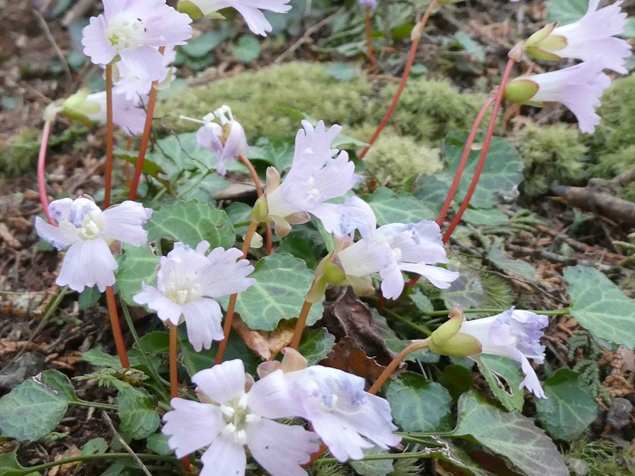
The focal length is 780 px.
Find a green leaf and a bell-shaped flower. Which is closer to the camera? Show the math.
Green leaf: at (510, 438), depth ≈ 35.7 cm
Bell-shaped flower: at (239, 429), depth ≈ 29.6 cm
Depths: 29.6 < 35.7
Closer: bell-shaped flower
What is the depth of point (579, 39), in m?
0.39
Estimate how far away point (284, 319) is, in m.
0.38
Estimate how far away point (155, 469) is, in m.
0.36
